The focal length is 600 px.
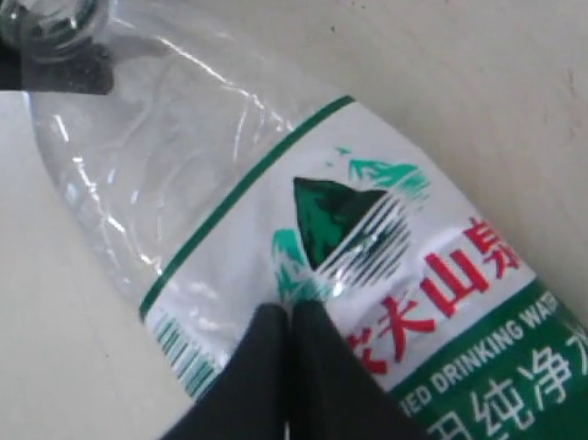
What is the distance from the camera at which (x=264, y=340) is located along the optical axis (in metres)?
0.100

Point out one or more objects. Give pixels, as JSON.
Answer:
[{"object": "white-and-green label", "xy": [399, 275]}]

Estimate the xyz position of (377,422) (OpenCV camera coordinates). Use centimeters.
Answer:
(1.0, 2.5, 7.8)

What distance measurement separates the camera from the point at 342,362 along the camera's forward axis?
0.093m

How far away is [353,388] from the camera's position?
86 mm

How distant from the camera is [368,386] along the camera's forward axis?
8.7 cm

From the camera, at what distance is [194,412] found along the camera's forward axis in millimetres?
80

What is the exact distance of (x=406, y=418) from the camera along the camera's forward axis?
0.259 ft

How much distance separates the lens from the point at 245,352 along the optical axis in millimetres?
96

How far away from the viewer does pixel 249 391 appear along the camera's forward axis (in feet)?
0.278
